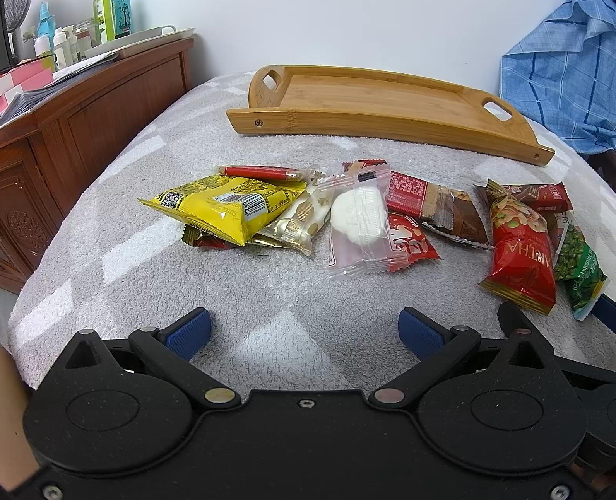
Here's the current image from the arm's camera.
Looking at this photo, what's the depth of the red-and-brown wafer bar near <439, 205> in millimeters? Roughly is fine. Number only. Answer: 174
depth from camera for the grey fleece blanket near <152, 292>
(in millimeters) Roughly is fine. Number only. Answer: 160
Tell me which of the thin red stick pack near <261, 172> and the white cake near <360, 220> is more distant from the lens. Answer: thin red stick pack
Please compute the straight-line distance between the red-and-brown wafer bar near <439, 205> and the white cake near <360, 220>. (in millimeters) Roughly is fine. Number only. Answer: 61
